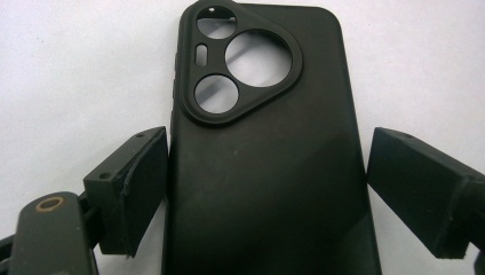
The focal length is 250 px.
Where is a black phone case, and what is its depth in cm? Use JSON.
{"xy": [270, 215], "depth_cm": 8.5}
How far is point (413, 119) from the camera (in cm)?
11.7
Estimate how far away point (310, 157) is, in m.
0.091
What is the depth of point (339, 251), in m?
0.082
